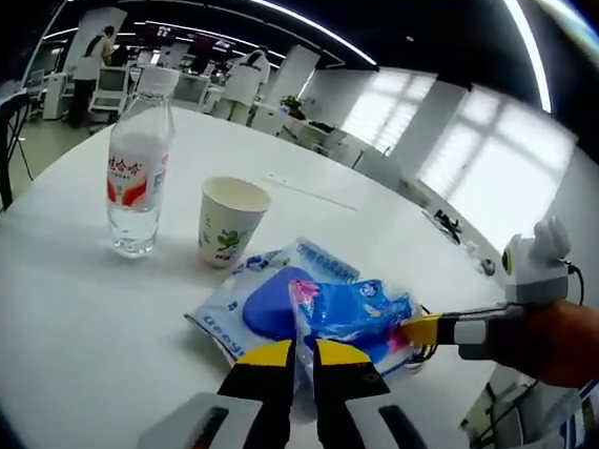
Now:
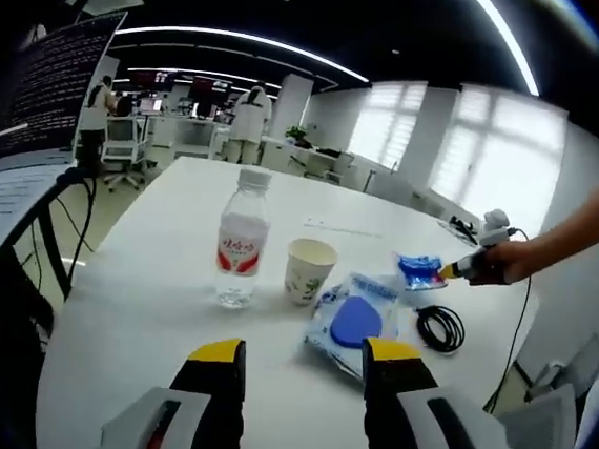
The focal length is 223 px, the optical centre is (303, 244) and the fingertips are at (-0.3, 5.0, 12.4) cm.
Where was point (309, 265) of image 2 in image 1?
[223, 209]
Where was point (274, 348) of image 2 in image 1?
[157, 317]
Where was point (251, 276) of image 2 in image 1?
[142, 212]
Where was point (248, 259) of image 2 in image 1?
[134, 186]
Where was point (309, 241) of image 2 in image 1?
[235, 180]
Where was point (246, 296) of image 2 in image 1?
[142, 241]
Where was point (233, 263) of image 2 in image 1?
[117, 191]
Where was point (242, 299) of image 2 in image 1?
[137, 245]
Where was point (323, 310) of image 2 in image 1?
[241, 278]
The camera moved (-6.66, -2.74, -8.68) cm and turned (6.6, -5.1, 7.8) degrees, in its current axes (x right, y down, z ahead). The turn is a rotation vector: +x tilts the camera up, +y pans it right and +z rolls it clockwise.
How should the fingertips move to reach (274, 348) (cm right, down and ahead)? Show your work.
Same point in image 1: (157, 317)
Lens distortion: too large to triangulate
Depth ≈ 24.1 cm
Right of the camera ≈ -3.4 cm
Down from the camera ≈ 12.3 cm
Offset = (right, down, depth) - fingertips = (-3.4, 12.3, 24.1) - (-0.3, 5.0, 12.4) = (-3.1, 7.3, 11.7) cm
Would the fingertips close on that exact spot? no
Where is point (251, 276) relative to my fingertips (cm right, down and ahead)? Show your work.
Same point in image 1: (142, 212)
Lens distortion: too large to triangulate
Depth ≈ 25.3 cm
Right of the camera ≈ -6.1 cm
Down from the camera ≈ 3.7 cm
Offset = (right, down, depth) - fingertips = (-6.1, 3.7, 25.3) - (-0.3, 5.0, 12.4) = (-5.8, -1.3, 12.9) cm
Would the fingertips close on that exact spot? no
